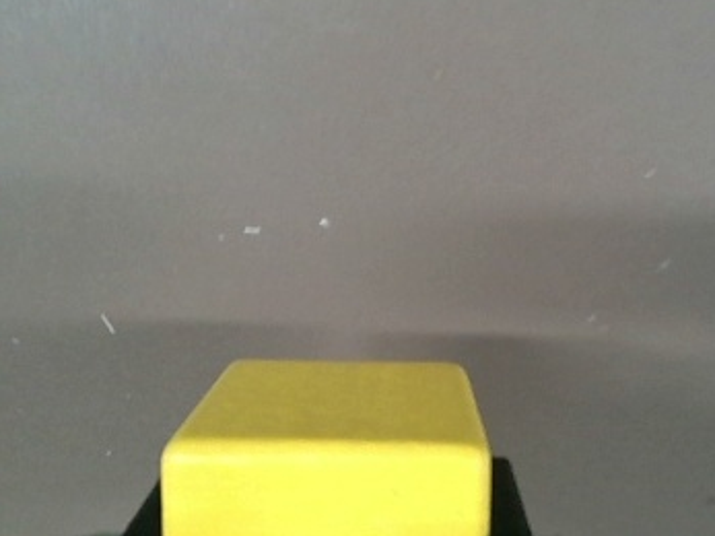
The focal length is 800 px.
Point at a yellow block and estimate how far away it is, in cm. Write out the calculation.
Location: (326, 485)
Edges: (163, 531), (487, 531)
Apparent size = 487 - 163 = 324 px
Actual size ≈ 4.8 cm
Depth = focal length × actual size / apparent size = 800 × 4.8 / 324 = 11.9 cm
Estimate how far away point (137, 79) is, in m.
0.230
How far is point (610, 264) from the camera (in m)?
0.231
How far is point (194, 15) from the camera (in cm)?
22.7
